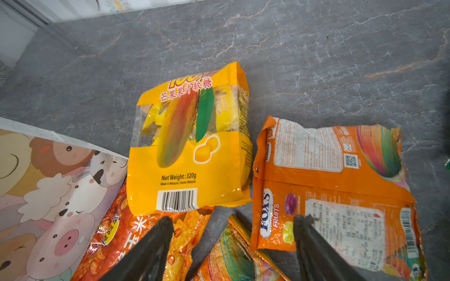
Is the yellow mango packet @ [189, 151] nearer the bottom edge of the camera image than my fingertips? no
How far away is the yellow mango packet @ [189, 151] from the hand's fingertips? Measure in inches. ~3.4 inches
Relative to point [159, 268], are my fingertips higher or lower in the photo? higher
